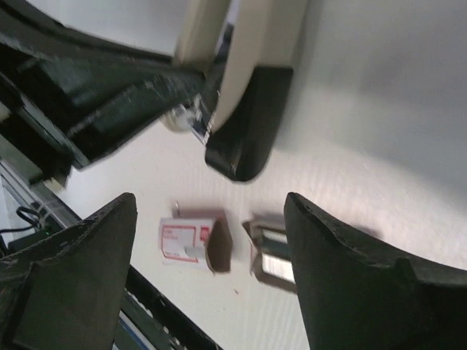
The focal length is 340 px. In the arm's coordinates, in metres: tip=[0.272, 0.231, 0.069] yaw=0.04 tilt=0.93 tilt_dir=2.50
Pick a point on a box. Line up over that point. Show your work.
Box: at (195, 238)
Where the gripper would land: (261, 176)
Error right in the image ≈ -0.063 m
Error up in the image ≈ -0.072 m
Image right, in the arm's axes = (cos(yaw), sin(yaw)) = (cos(0.04), sin(0.04)) = (0.999, 0.040)
Image up, in the arm's axes = (-sin(yaw), cos(yaw)) = (-0.040, 0.999)
Move = error right × image right + error up × image up = -0.063 × (0.999, 0.040) + (-0.072) × (-0.040, 0.999) = (-0.060, -0.074) m
Target = tip + move = (0.272, 0.231) + (-0.060, -0.074) = (0.212, 0.157) m
Length of the move = √((-0.060)² + (-0.074)²) = 0.095 m
Lined up before moving (within 0.02 m)? 0.095 ≥ 0.02, so no
